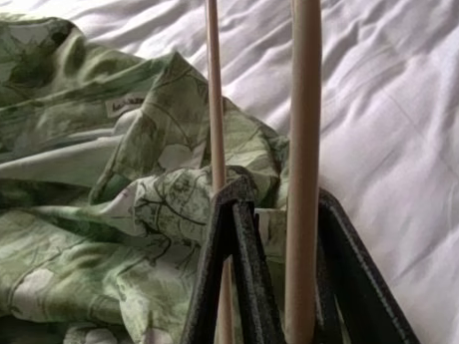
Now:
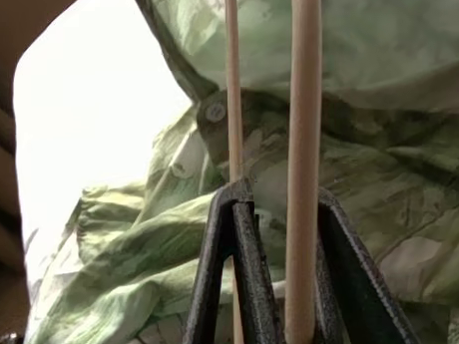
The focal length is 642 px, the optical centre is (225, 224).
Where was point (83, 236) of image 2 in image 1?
out of view
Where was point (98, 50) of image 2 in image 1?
out of view
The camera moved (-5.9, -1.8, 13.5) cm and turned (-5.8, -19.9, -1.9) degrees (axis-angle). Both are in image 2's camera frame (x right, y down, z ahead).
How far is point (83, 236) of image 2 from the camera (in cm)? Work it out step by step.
Match in image 1: out of view, so can't triangulate
Estimated depth ≈ 49.0 cm
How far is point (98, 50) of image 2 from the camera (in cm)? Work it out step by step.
Match in image 1: out of view, so can't triangulate
Estimated depth ≈ 70.8 cm
